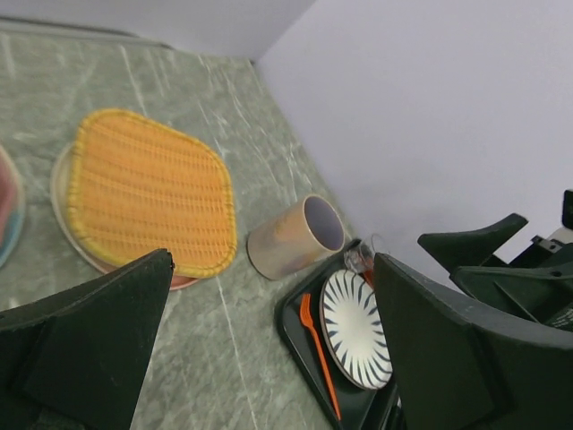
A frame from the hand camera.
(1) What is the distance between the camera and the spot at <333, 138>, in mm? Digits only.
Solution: 778
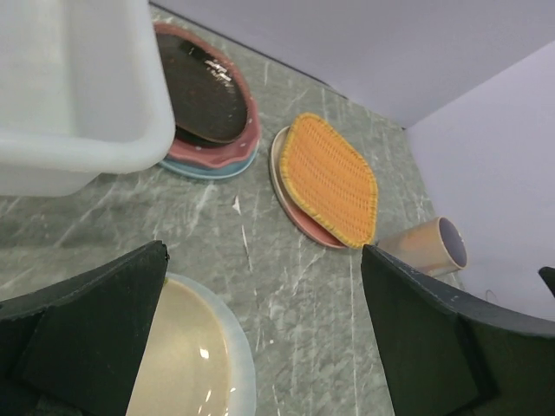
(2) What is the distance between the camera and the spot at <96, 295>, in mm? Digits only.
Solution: 93
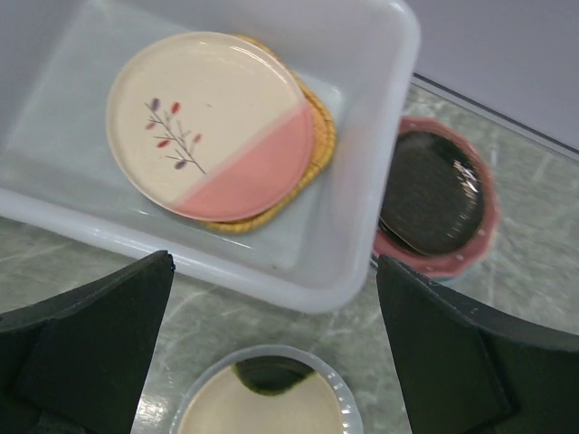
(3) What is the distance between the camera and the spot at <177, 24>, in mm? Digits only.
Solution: 419
